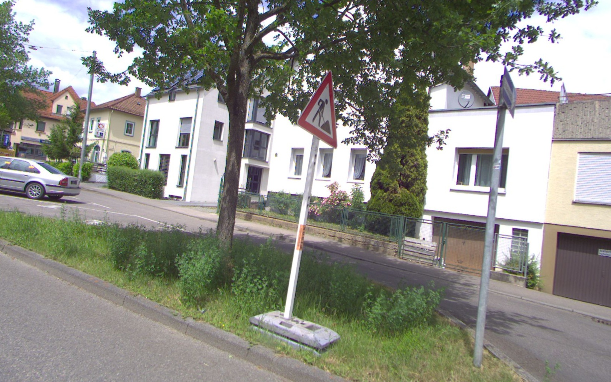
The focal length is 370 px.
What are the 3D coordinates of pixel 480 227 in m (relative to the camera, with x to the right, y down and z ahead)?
(6.60, 1.34, 14.15)

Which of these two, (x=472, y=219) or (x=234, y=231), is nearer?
(x=234, y=231)

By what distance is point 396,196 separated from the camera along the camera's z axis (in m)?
14.2

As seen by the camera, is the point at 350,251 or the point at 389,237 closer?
the point at 350,251

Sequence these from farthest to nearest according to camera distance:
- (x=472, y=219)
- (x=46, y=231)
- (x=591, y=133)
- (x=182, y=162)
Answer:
(x=182, y=162), (x=472, y=219), (x=591, y=133), (x=46, y=231)

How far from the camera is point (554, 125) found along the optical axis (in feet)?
41.4

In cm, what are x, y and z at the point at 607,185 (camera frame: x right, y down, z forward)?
(943, -17, 1173)

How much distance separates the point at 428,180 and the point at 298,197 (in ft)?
20.7

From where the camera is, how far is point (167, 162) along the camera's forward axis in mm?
29700

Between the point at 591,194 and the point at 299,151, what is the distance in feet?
43.0

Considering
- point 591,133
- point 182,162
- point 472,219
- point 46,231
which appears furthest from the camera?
point 182,162

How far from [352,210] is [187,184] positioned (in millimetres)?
15763

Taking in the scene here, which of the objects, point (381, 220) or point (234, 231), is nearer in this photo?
point (234, 231)

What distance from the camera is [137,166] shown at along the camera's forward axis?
3011 cm

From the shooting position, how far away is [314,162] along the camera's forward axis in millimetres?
19623

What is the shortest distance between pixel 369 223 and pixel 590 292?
24.2 ft

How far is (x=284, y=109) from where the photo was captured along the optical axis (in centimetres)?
950

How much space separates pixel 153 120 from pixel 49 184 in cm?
1861

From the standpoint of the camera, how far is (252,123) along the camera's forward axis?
29387 mm

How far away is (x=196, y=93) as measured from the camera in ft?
90.6

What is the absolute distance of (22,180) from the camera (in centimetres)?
1381

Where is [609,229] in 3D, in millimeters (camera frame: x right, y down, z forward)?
(9357, 1129, 11574)

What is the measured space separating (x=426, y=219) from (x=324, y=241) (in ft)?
14.3
